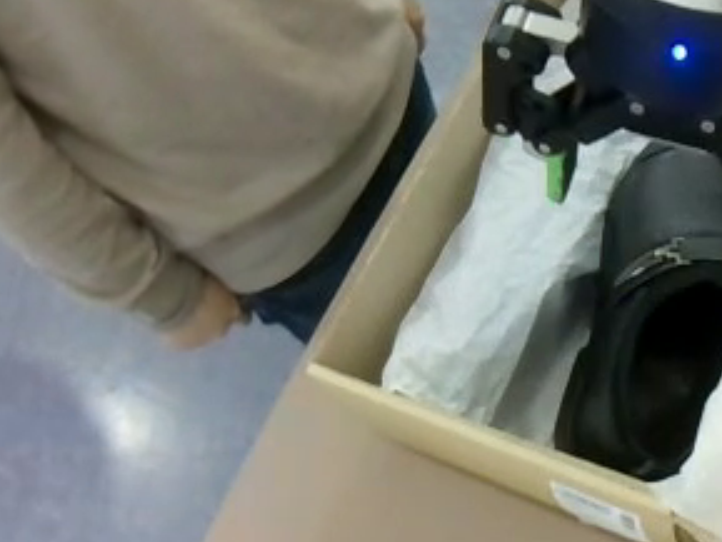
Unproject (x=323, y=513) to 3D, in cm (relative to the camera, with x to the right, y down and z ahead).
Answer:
(-2.7, 15.8, 58.3)

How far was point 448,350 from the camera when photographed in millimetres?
462

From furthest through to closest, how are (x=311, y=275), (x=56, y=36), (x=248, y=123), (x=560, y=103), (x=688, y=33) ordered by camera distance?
(x=311, y=275) > (x=248, y=123) > (x=56, y=36) > (x=560, y=103) > (x=688, y=33)

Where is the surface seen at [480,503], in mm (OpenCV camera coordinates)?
(72, 143, 543)

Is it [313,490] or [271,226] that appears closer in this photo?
[313,490]

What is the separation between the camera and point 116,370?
2043 mm

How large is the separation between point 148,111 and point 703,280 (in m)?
0.397

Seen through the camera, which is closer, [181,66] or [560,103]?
[560,103]

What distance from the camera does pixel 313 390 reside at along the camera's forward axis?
2.070 ft

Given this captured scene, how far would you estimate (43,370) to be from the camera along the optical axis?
2146 millimetres

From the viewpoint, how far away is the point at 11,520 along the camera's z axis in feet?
6.488

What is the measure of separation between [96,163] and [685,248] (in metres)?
0.439

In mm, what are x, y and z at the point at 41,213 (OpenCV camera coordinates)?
(-236, -43, 640)

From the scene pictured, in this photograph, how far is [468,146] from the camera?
0.552 metres

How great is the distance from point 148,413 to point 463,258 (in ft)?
5.175

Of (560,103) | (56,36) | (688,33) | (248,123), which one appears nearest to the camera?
(688,33)

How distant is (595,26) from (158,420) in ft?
5.840

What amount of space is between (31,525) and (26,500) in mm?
67

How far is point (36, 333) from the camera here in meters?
2.219

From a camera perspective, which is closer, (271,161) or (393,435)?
(393,435)

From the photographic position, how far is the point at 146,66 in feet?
2.001

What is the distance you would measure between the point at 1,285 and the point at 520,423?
2.111 meters

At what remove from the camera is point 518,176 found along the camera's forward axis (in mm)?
498
